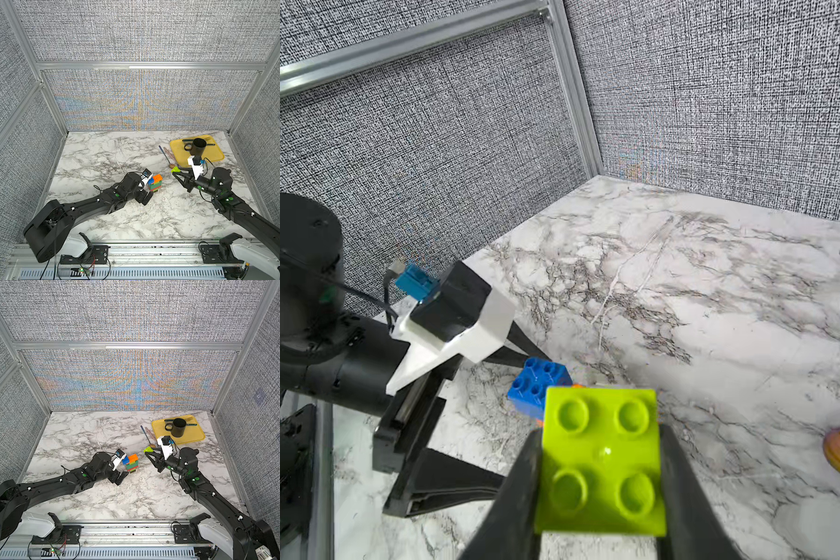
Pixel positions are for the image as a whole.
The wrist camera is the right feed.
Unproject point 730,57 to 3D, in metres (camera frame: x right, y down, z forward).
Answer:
(0.279, -0.338, 0.473)

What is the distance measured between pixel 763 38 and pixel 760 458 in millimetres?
519

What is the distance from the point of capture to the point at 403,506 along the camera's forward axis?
0.19m

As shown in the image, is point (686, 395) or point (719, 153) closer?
point (686, 395)

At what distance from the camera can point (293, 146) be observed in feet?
2.02

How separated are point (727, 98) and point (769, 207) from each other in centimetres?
19.1

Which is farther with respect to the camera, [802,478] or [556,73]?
[556,73]

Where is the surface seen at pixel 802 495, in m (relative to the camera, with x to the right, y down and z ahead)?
(0.193, 0.159, 0.233)

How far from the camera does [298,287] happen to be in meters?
0.18

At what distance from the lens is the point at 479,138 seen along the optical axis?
2.550 ft

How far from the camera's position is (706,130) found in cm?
57.5

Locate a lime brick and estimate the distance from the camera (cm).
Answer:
(601, 460), 8.4 cm

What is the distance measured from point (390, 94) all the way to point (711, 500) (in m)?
0.81

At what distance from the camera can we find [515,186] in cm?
86.0

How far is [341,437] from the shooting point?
1.559 feet

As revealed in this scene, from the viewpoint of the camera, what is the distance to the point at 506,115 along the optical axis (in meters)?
0.80

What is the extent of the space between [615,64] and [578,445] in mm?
800

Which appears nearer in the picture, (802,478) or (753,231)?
(802,478)
